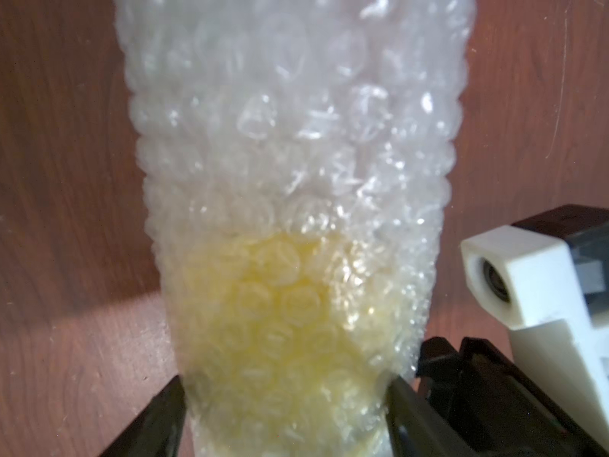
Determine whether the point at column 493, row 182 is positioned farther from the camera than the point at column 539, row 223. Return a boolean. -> true
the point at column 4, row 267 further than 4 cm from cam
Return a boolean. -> true
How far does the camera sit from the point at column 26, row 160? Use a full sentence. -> From the lens, the point at column 26, row 160 is about 9.3 cm away.
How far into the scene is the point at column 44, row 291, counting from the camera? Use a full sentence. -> The scene depth at the point at column 44, row 291 is 10.1 cm.
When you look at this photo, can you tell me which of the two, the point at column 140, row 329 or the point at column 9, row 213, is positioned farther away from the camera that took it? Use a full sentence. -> Of the point at column 140, row 329 and the point at column 9, row 213, the one sitting further away is the point at column 140, row 329.
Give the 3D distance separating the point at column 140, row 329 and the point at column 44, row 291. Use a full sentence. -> In the real scene, the point at column 140, row 329 and the point at column 44, row 291 are separated by 4.2 cm, point to point.
